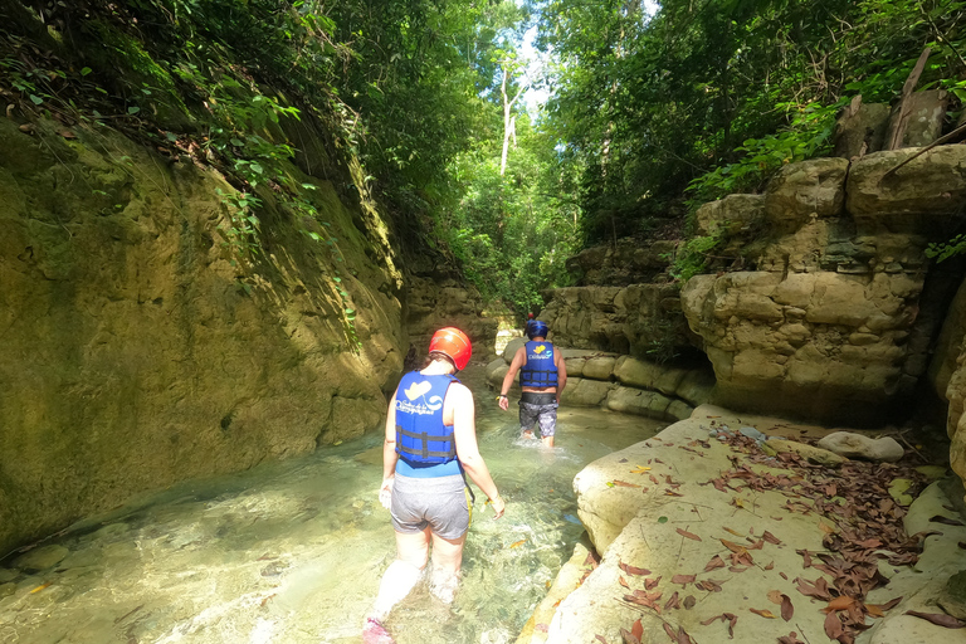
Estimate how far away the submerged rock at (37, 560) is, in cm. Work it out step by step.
Opposite edges: (14, 566), (69, 551)
Physical size ≈ 39.9 cm
Apparent size = √((69 - 14)² + (566 - 551)²) = 57 px
Focal length ≈ 390 px
Depth = focal length × physical size / apparent size = 390 × 39.9 / 57 = 273.0 cm
